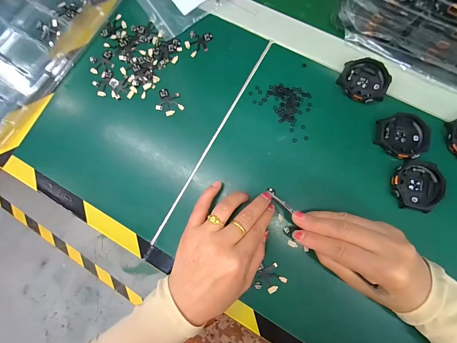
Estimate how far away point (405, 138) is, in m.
0.256
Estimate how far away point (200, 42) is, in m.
0.296
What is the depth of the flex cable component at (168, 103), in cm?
28.8
